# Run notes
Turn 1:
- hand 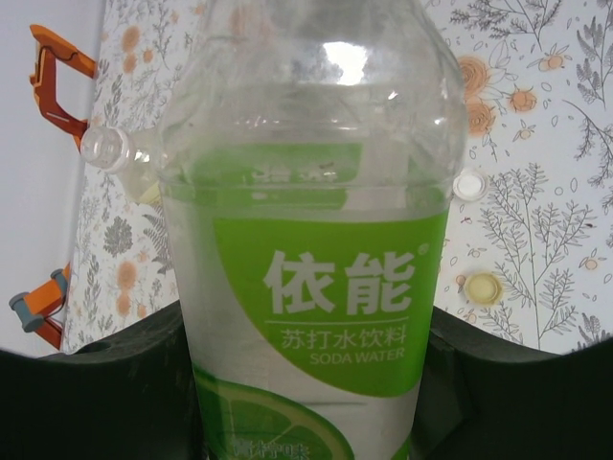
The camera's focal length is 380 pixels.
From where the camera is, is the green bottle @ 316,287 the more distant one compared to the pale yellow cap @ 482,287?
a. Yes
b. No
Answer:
b
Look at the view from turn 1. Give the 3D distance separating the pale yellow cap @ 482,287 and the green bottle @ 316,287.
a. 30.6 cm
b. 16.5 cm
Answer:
a
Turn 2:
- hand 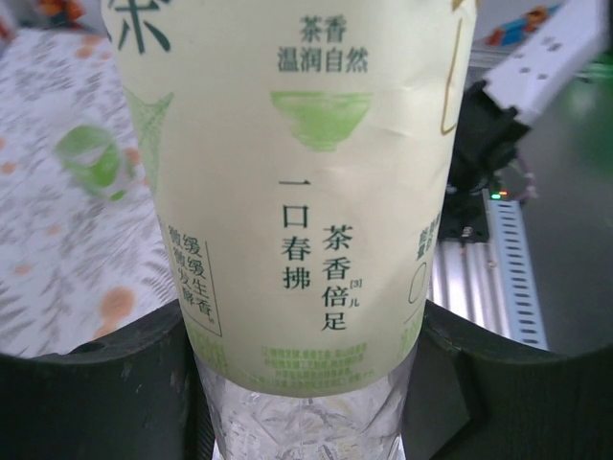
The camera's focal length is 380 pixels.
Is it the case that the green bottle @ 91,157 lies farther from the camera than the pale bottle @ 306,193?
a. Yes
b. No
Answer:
a
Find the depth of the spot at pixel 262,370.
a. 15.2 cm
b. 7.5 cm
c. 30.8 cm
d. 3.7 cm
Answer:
b
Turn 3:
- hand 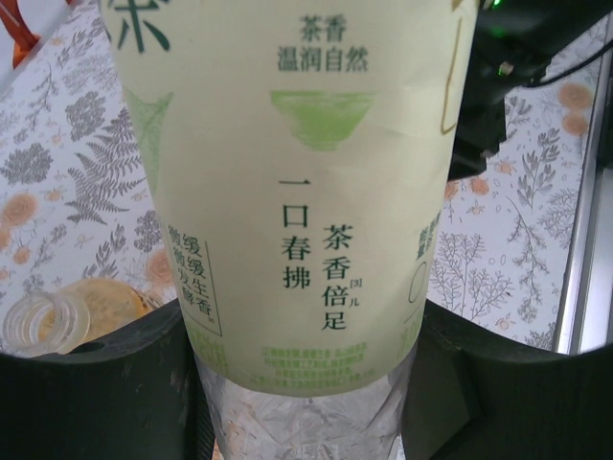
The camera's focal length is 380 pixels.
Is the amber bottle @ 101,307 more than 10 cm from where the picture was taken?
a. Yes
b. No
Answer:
a
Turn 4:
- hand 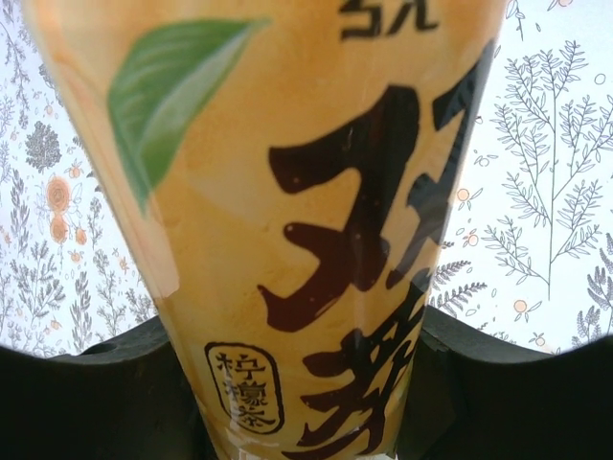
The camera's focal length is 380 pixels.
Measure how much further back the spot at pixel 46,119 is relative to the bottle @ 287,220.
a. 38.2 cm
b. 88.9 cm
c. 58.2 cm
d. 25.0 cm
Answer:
a
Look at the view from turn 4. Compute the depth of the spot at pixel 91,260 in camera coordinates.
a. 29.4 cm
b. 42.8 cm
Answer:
b
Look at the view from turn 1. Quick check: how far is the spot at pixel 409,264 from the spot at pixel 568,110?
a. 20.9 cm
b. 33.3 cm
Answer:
b
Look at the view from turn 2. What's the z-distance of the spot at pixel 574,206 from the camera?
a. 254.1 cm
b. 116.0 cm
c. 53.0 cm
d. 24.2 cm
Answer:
c
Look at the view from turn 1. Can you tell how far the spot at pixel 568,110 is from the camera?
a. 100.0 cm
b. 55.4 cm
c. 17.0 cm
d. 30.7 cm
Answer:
d
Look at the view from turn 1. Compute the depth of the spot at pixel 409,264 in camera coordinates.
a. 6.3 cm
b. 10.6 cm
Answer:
a
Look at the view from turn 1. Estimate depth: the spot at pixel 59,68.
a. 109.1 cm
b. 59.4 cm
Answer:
b
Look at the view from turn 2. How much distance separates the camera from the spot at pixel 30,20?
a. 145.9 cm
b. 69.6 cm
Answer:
b
